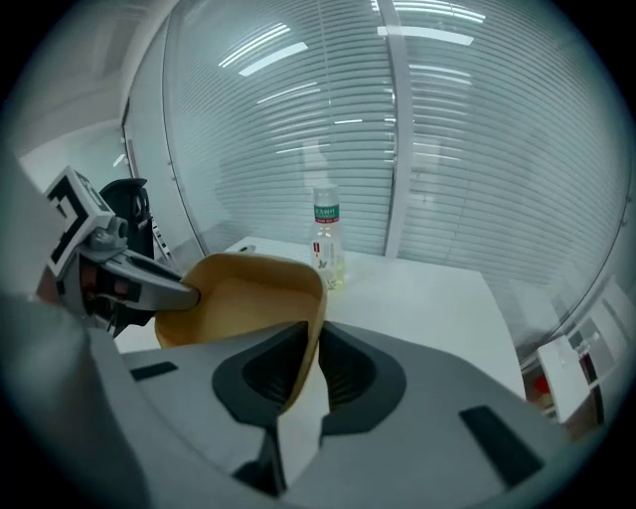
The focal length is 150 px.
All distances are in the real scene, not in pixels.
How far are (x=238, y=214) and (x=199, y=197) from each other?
0.30m

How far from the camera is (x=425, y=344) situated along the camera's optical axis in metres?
0.18

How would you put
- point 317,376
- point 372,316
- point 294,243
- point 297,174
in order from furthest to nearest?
point 294,243 → point 297,174 → point 372,316 → point 317,376

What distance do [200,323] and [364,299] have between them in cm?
26.4

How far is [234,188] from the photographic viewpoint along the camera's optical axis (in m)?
0.49

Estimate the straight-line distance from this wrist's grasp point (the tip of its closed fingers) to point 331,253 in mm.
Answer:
145

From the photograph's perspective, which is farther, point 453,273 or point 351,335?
point 453,273

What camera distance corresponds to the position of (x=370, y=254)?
1.402 feet

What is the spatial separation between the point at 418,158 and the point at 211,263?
0.42 metres

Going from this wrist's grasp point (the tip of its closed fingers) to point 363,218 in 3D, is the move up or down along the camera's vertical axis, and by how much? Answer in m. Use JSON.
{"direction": "up", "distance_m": 0.144}

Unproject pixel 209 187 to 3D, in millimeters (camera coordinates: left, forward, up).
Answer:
(482, 544, 286)

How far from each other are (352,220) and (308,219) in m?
0.13

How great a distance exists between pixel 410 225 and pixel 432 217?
0.06m

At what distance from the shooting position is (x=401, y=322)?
0.22 m

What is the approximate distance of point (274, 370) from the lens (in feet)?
0.22

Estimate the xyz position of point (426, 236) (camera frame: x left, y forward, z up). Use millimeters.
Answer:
(-275, 333, 41)

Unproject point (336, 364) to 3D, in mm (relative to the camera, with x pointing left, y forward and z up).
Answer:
(-11, 79, -69)

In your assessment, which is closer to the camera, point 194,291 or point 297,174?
point 194,291

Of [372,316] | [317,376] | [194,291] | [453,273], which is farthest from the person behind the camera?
[453,273]

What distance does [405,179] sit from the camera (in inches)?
10.57

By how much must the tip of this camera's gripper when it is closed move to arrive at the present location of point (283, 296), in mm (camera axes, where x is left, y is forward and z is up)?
(30, 44, 7)

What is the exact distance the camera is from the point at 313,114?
286mm

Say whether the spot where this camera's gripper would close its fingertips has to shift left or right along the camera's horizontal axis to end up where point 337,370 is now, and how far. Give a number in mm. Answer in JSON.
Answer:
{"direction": "right", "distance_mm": 18}

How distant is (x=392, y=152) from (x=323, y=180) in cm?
17.9

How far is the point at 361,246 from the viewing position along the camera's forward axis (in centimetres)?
42.6

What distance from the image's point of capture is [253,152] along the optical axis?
0.39 metres
